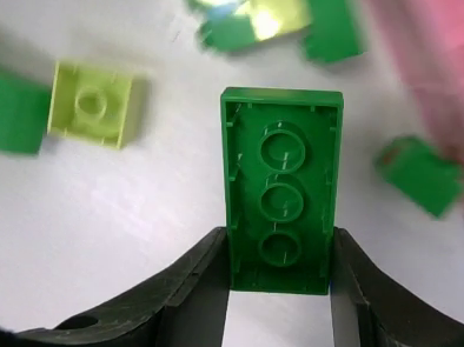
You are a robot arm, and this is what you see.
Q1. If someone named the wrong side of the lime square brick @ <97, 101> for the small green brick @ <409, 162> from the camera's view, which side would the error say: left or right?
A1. left

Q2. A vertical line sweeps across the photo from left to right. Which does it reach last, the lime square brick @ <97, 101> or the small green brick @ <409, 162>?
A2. the small green brick

